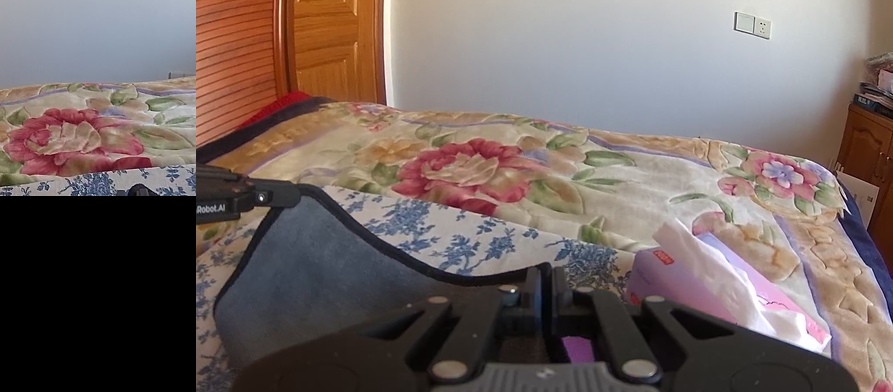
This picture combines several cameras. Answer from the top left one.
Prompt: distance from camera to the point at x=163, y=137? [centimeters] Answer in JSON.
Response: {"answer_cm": 51.0}

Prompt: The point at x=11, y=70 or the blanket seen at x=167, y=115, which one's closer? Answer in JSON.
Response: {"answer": "blanket seen at x=167, y=115"}

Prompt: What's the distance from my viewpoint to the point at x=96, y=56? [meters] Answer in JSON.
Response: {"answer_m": 1.500}

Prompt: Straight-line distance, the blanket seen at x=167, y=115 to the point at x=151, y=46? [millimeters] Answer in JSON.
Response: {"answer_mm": 960}

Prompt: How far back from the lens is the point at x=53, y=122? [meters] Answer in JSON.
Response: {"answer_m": 0.583}

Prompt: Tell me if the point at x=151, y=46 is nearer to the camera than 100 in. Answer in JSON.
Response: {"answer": true}

